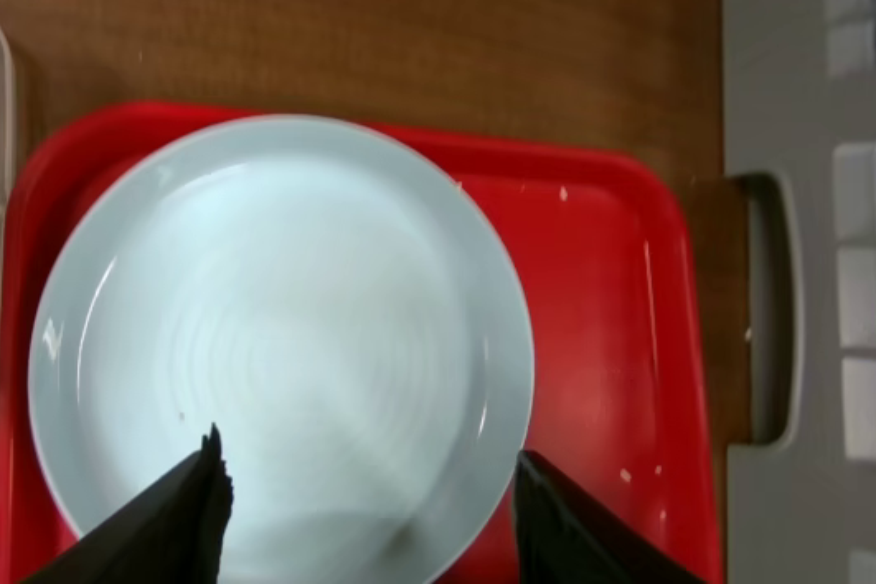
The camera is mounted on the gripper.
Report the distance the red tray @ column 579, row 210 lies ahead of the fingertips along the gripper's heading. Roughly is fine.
189 millimetres
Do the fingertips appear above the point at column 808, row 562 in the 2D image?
yes
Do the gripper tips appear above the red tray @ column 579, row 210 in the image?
no
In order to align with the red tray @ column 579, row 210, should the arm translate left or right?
right
